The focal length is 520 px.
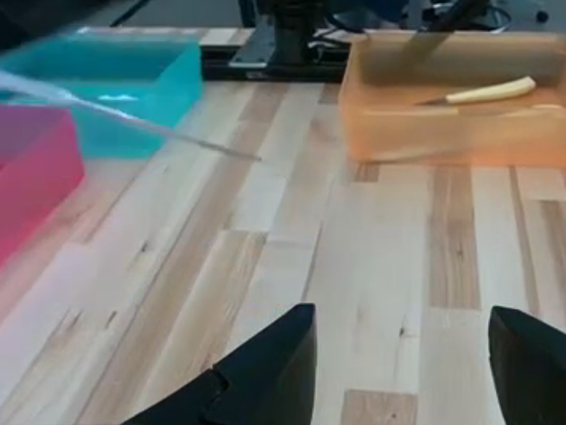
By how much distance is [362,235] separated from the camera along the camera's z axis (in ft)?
1.43

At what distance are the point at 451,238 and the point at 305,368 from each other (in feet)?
1.17

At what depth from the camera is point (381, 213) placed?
456mm

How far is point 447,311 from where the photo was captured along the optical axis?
36.1 cm

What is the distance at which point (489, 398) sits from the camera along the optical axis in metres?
0.30

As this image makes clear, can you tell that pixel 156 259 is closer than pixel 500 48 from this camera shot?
Yes

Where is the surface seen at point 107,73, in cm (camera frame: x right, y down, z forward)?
(-22.7, -18.2, 72.3)

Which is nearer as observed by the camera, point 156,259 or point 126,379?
point 126,379

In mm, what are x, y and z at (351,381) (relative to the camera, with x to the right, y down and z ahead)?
(45, 110, 328)

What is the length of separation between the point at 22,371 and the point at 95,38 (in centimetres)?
47.5

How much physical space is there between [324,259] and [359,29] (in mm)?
434

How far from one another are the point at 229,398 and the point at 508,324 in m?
0.05

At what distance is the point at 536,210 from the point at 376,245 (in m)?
0.15

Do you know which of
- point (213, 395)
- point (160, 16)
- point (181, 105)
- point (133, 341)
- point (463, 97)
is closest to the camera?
point (213, 395)

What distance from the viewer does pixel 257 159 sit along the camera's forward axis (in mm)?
549

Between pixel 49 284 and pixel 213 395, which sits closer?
pixel 213 395

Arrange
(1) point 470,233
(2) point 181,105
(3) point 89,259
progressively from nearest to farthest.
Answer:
(1) point 470,233 → (3) point 89,259 → (2) point 181,105

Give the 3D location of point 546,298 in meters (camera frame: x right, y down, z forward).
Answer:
(0.195, 0.064, 0.355)

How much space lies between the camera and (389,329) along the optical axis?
356 mm

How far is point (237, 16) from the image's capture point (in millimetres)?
3325

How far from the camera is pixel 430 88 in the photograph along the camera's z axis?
61.4 cm

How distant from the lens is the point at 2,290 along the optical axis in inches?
17.25

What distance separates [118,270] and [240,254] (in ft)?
0.33
